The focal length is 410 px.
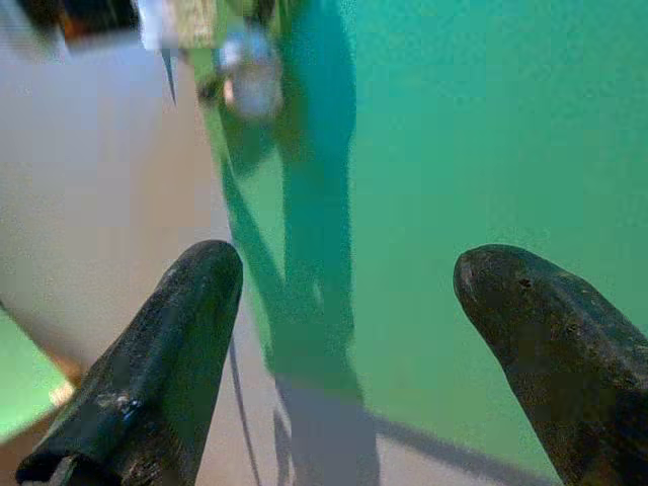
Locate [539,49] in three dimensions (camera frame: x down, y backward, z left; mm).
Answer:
(-71, -153, -81)

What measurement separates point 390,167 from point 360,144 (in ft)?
0.064

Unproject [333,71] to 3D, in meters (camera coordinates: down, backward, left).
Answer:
(-0.082, -0.202, -0.005)

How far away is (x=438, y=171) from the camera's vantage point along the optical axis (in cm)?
19.3

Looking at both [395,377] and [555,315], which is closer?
[555,315]

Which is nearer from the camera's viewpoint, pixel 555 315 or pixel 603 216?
pixel 555 315

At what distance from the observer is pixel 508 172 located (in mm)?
175

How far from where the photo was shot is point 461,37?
0.166 meters

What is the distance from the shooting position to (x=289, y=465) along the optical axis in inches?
15.22

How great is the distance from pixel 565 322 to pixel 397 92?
5.84 inches

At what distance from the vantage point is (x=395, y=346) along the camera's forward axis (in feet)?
0.822

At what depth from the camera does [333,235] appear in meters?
0.242

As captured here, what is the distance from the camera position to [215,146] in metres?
0.270

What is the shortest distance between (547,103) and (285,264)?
0.585 ft

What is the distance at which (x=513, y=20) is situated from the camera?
15.4 cm

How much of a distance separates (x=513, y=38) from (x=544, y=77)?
19mm

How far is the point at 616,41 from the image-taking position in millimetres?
140

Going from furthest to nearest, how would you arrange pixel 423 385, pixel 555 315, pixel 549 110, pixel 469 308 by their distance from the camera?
1. pixel 423 385
2. pixel 549 110
3. pixel 469 308
4. pixel 555 315

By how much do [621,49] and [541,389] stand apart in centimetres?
13.0

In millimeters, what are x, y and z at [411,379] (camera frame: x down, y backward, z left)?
(87, -253, -54)

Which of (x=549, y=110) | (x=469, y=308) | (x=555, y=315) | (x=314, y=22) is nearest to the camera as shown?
(x=555, y=315)

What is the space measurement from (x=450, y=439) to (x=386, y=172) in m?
0.169

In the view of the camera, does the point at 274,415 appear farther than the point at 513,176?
Yes
